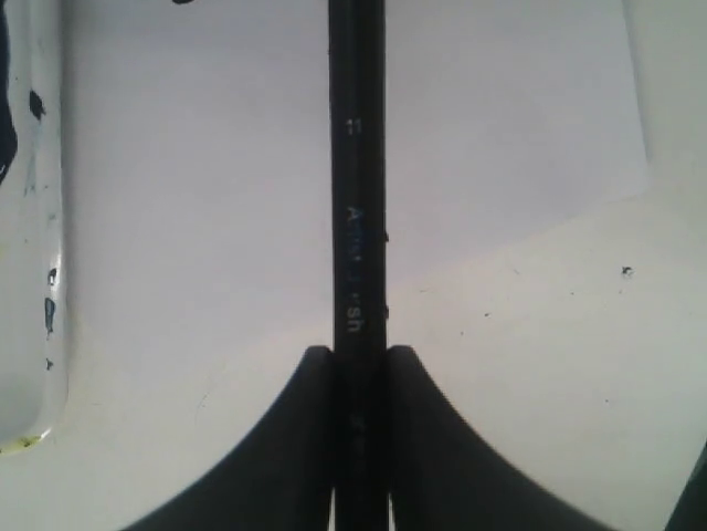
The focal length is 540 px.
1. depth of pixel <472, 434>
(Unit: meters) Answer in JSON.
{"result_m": 0.083}
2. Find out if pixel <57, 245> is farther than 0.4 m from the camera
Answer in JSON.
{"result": false}
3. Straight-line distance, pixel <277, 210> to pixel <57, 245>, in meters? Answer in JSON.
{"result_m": 0.072}
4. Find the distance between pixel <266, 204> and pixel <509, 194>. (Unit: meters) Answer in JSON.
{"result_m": 0.089}
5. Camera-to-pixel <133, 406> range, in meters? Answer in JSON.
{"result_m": 0.213}
